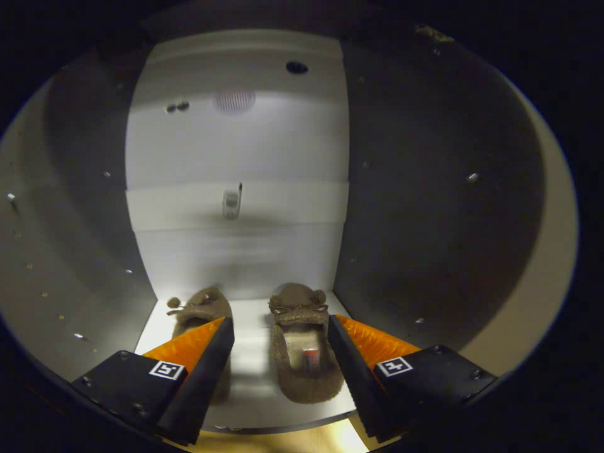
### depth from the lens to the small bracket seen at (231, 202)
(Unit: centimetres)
28

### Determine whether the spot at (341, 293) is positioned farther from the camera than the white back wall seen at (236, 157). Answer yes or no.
yes

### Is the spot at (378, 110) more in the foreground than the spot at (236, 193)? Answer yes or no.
yes

